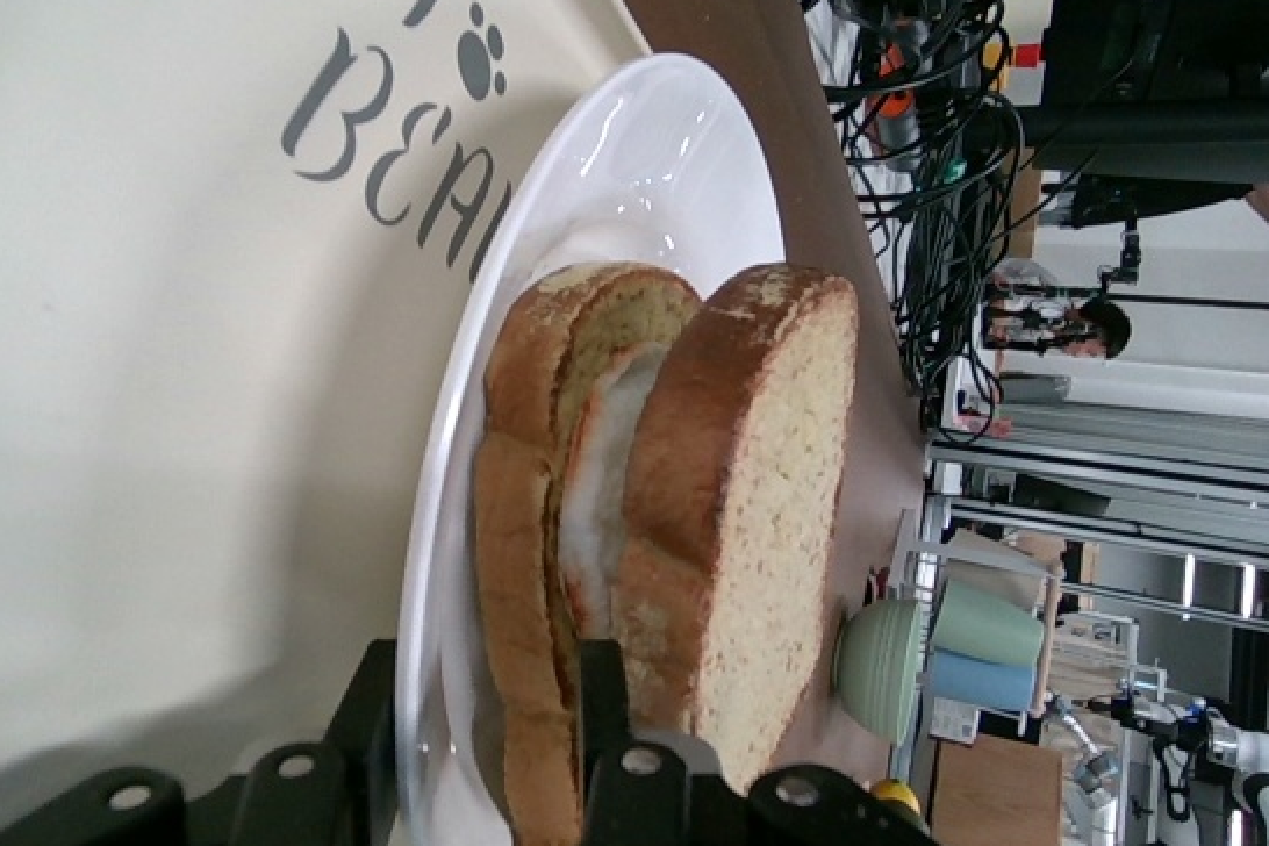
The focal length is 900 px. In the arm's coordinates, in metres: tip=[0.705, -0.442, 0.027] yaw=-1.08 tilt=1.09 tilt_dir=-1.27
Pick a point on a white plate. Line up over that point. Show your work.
White plate: at (649, 173)
Where the gripper would land: (374, 653)
Offset right in the image ≈ 0.100 m
Offset up in the image ≈ 0.088 m
Image right, in the arm's axes = (cos(yaw), sin(yaw)) = (cos(-1.08), sin(-1.08)) = (0.471, -0.882)
Image up, in the arm's axes = (-sin(yaw), cos(yaw)) = (0.882, 0.471)
Move = offset right × image right + offset up × image up = 0.100 × (0.471, -0.882) + 0.088 × (0.882, 0.471) = (0.125, -0.047) m
Goal = tip + move = (0.705, -0.442) + (0.125, -0.047) = (0.830, -0.489) m
Length of the move = √(0.125² + (-0.047)²) = 0.134 m
Lined up before moving (within 0.02 m)? 0.134 ≥ 0.02, so no
